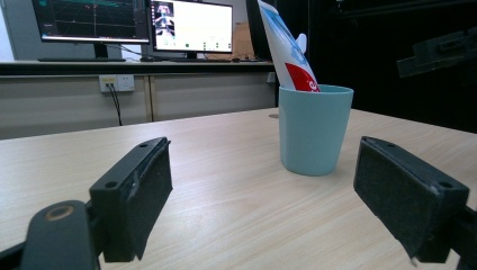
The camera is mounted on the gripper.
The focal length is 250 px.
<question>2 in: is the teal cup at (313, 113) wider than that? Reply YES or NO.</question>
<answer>YES.</answer>
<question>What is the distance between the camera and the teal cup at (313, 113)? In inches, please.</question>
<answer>Maybe 10.4 in.</answer>
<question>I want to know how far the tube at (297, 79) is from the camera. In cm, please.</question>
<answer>29.5 cm, roughly.</answer>
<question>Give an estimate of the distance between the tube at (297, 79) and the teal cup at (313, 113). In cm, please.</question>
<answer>roughly 5.4 cm</answer>
